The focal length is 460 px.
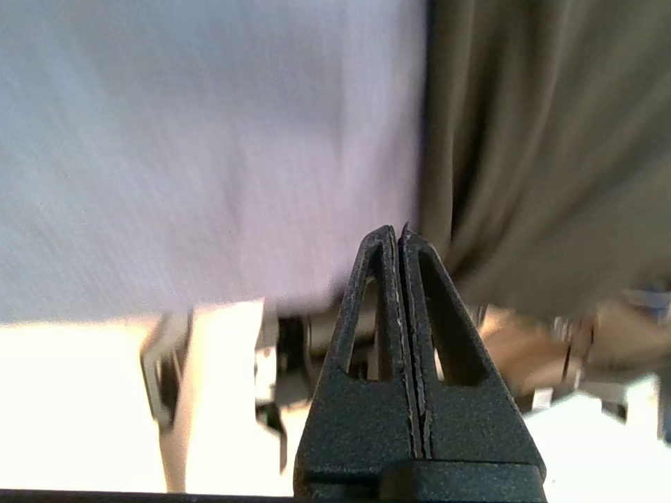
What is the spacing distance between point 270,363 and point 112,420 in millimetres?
220

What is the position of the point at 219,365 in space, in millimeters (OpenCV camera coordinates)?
(-150, 149, 596)

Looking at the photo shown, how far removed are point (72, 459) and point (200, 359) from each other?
0.21 meters

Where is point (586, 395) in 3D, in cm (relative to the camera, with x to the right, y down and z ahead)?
(25.0, 14.3, 43.6)

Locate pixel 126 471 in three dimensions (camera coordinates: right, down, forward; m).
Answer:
(-0.294, 0.310, 0.643)

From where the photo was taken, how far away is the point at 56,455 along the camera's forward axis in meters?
0.58

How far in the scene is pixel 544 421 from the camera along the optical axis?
1.316 ft

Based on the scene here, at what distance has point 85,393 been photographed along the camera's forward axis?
564 mm

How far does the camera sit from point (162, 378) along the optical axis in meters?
0.62

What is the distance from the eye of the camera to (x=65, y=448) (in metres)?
0.58

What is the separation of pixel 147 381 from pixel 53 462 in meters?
0.15

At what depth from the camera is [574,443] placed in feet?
1.22

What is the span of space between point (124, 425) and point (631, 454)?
0.59 m

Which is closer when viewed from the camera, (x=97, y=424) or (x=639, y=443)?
(x=639, y=443)

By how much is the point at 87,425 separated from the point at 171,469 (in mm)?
155

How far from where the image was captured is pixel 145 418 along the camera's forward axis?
24.59 inches

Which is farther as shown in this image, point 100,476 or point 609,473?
point 100,476

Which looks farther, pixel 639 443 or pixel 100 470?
pixel 100 470

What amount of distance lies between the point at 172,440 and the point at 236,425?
92mm

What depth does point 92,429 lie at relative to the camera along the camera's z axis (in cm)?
59.0

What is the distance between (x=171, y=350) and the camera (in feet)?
1.94
